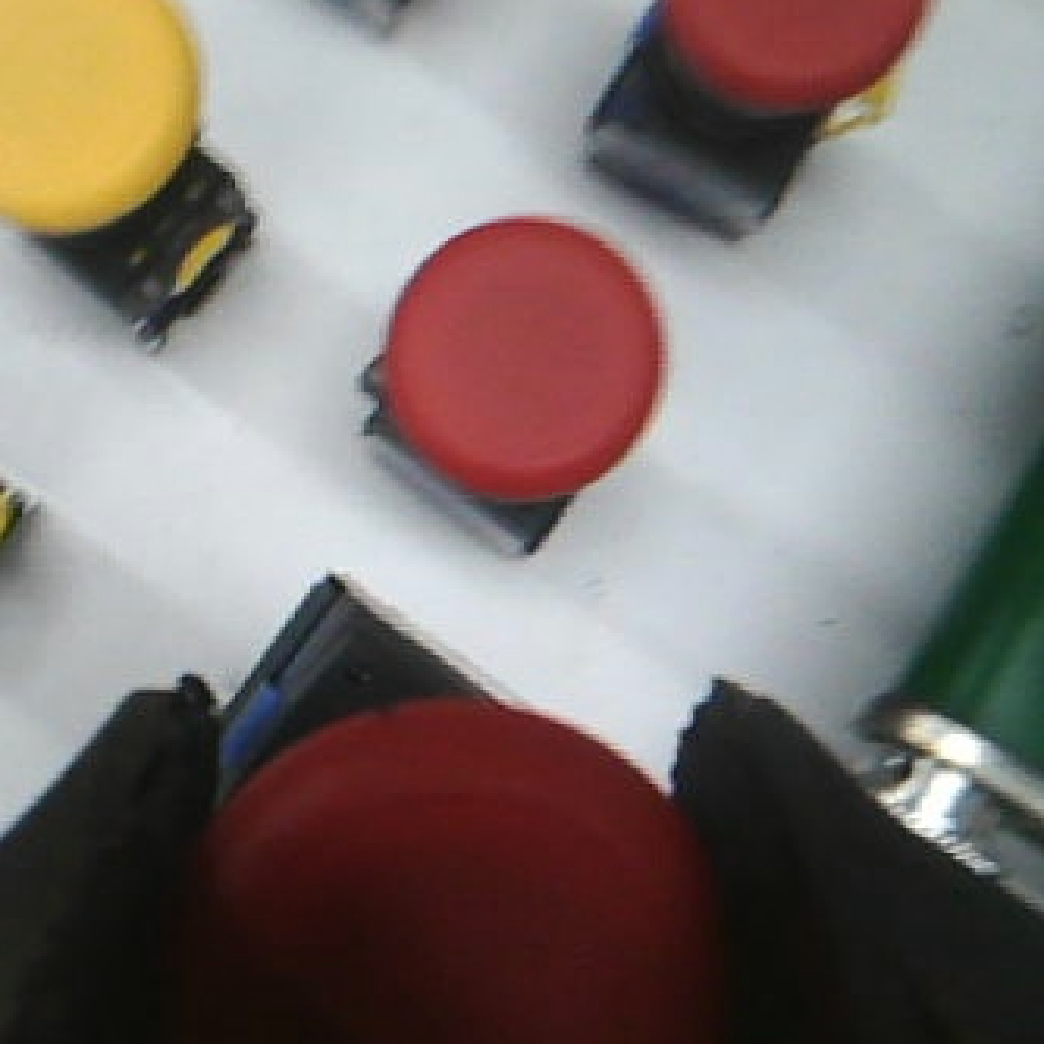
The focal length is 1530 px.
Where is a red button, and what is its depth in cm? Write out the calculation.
Position in the image: (522, 343)
Edge pixels: (446, 475), (601, 243)
Size in pixels = sqrt((601 - 446)^2 + (475 - 243)^2) = 279 px
True size: about 3.8 cm
Distance from the camera = focal length * true size / size in pixels = 1530 * 3.8 / 279 = 20.8 cm
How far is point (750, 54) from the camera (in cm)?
21.1
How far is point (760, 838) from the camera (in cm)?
10.5
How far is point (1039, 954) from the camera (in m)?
0.08
